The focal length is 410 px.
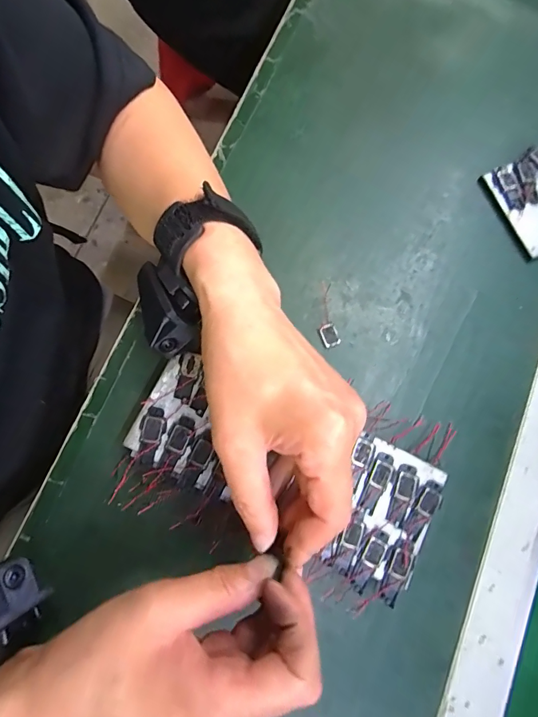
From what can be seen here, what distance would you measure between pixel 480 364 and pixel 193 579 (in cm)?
25.2

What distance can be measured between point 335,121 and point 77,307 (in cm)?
27.8

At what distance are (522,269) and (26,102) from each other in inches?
14.13

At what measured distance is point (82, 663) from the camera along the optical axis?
0.178m

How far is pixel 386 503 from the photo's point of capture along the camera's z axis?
27.1 cm

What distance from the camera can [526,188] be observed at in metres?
0.336

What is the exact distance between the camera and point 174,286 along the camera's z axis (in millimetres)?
257

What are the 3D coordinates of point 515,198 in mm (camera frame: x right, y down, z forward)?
(201, -130, 335)

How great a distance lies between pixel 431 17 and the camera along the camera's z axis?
380 millimetres

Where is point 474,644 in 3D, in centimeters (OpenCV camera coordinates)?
(13.8, 19.2, 27.6)

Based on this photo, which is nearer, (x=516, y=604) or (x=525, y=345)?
(x=516, y=604)

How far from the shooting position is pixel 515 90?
367mm

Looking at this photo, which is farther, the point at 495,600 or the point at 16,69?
the point at 495,600

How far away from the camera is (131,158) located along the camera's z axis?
265 millimetres

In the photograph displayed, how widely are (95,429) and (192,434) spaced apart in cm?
7.7

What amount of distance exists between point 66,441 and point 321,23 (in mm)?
417

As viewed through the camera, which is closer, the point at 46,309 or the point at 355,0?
the point at 46,309

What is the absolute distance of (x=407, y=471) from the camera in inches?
10.77

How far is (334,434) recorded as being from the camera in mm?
175

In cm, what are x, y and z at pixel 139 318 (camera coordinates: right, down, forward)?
(-9.7, -3.0, 31.0)

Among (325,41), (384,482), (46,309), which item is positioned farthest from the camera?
(325,41)

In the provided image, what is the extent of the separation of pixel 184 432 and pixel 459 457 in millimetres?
201

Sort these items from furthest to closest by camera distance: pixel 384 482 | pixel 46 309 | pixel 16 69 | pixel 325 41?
pixel 325 41
pixel 46 309
pixel 384 482
pixel 16 69
